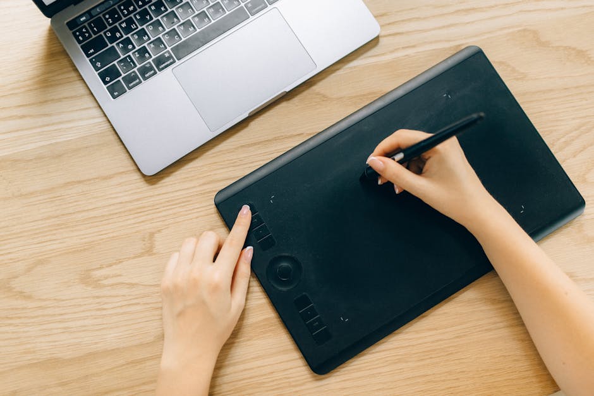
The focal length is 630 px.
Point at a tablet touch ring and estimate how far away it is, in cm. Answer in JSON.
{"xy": [284, 272], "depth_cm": 69.1}
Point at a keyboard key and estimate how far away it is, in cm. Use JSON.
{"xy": [209, 33], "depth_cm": 69.6}
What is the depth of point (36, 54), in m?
0.712
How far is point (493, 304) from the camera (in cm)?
70.3
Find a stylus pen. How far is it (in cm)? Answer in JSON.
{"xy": [430, 141], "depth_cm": 62.6}
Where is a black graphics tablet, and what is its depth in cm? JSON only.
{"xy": [376, 231], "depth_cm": 69.9}
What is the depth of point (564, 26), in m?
0.737
